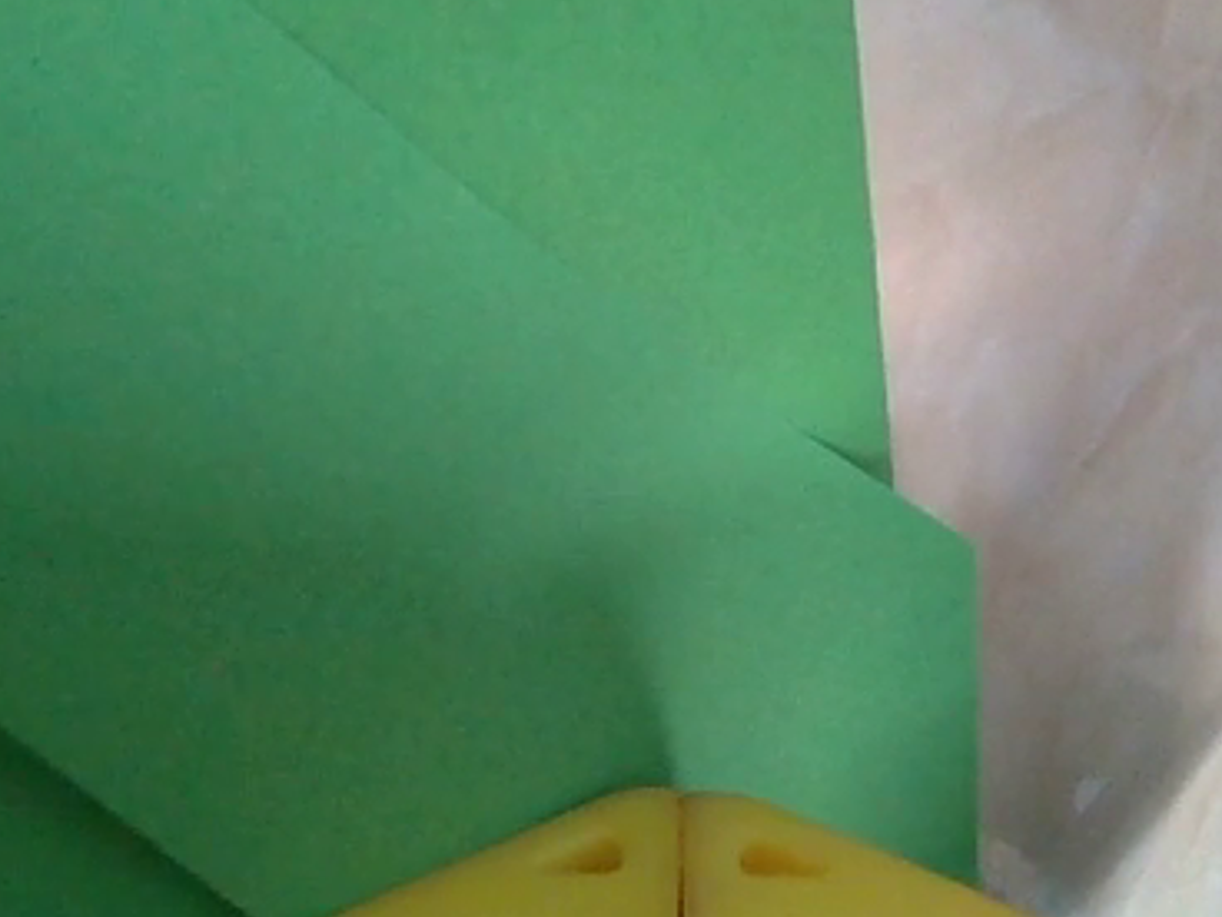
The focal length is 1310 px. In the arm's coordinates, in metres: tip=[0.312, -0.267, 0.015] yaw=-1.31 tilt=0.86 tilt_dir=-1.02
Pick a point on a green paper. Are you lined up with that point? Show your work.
Green paper: at (317, 519)
Spot straight below the gripper: (657, 848)
Offset right in the picture ≈ -0.027 m
Offset up in the picture ≈ 0.033 m
Picture right, in the arm's axes = (cos(yaw), sin(yaw)) = (cos(-1.31), sin(-1.31)) = (0.258, -0.966)
Picture up, in the arm's axes = (-sin(yaw), cos(yaw)) = (0.966, 0.258)
Move = offset right * picture right + offset up * picture up = -0.027 * (0.258, -0.966) + 0.033 * (0.966, 0.258) = (0.025, 0.035) m
New position = tip + move = (0.312, -0.267) + (0.025, 0.035) = (0.337, -0.232) m
Length of the move = sqrt(0.025^2 + 0.035^2) = 0.043 m
Lined up (within 0.02 m)? 0.043 >= 0.02, so no
